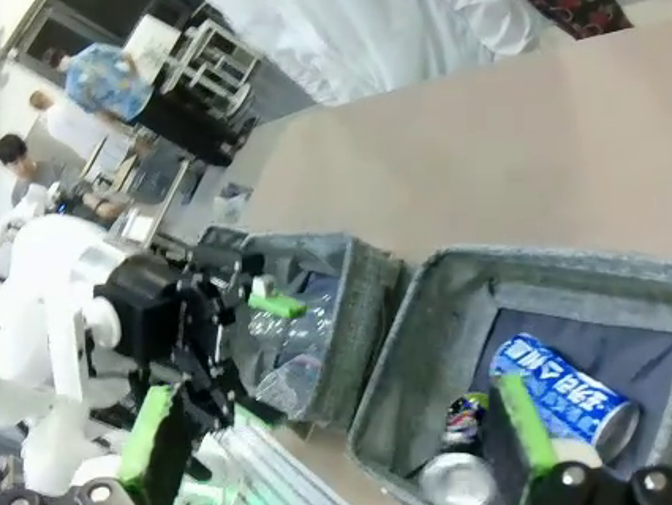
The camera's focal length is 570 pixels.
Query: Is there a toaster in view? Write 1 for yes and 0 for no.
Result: 0
